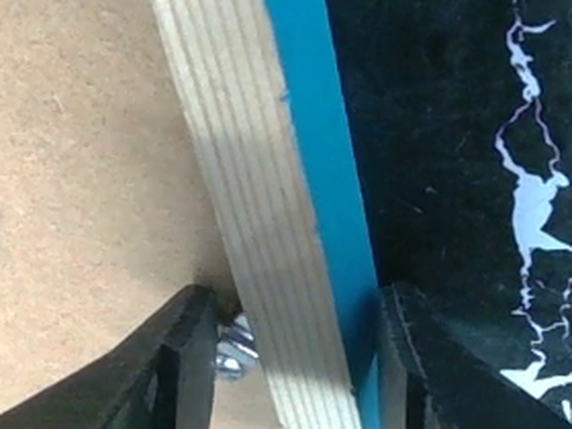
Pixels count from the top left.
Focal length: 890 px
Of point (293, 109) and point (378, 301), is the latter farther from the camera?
Yes.
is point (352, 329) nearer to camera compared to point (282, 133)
No.
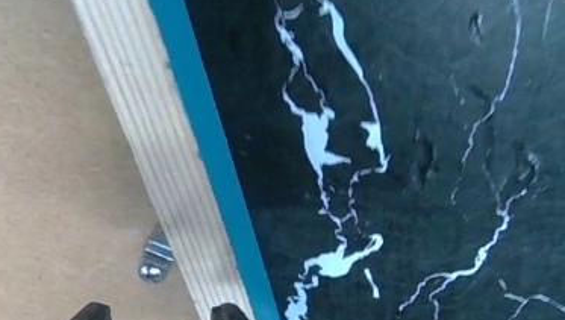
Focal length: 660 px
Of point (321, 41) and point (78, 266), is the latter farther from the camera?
Yes.
